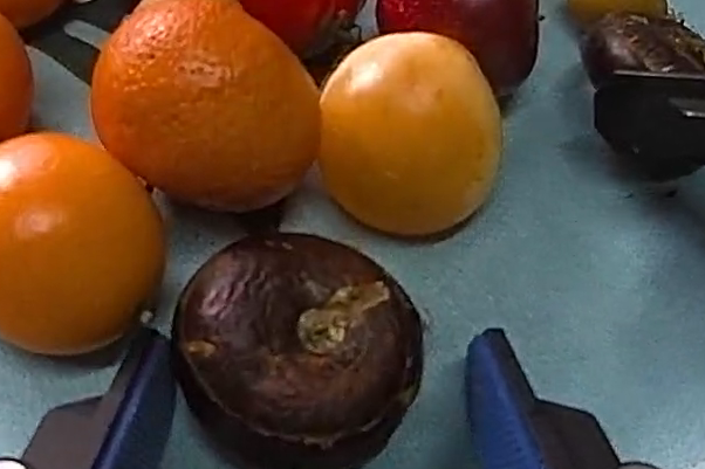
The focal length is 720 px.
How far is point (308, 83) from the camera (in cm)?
13.3
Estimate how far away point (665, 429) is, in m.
0.12
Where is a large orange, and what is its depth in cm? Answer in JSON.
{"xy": [203, 101], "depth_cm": 11.9}
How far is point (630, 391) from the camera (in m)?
0.13
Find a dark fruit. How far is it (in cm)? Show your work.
Location: (294, 338)
Endpoints: (175, 359), (422, 359)
Size in pixels = 422 - 175 = 247 px
Physical size ≈ 4.0 cm
Distance = focal length * physical size / size in pixels = 720 * 4.0 / 247 = 11.7 cm
